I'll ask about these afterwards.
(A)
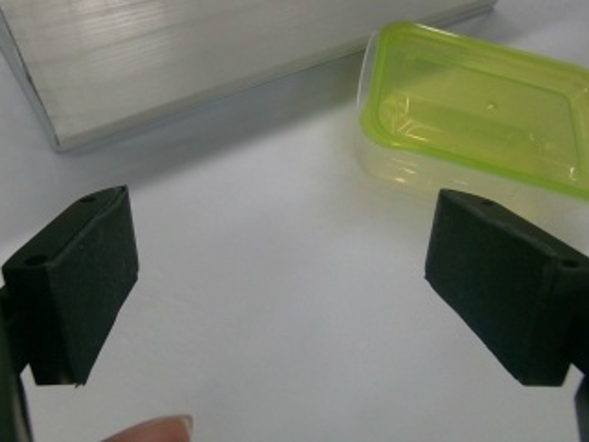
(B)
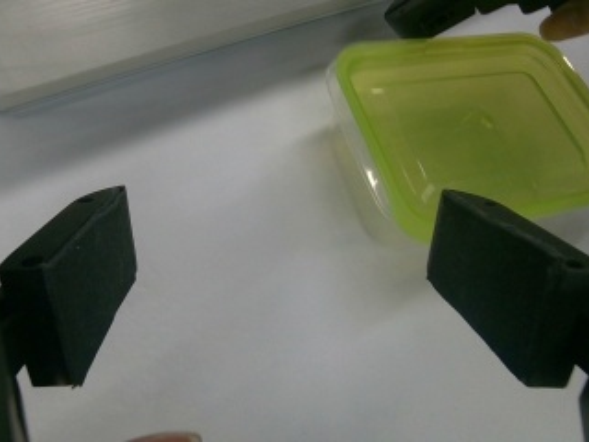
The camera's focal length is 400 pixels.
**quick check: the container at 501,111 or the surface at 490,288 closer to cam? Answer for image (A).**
In the depth comparison of the container at 501,111 and the surface at 490,288, the closer one is the surface at 490,288.

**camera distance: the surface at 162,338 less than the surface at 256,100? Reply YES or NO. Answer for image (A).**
YES

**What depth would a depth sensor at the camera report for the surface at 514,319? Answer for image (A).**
The distance from the camera to the surface at 514,319 is 0.085 metres.

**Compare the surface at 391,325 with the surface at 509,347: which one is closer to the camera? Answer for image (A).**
For the surface at 391,325 versus the surface at 509,347, closer to the camera is the surface at 509,347.

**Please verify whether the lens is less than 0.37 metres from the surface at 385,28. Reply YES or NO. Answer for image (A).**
YES

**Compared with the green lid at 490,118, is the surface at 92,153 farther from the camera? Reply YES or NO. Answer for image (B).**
NO

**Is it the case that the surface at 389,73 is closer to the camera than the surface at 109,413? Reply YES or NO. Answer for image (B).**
NO

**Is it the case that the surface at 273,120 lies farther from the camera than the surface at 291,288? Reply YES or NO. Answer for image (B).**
YES

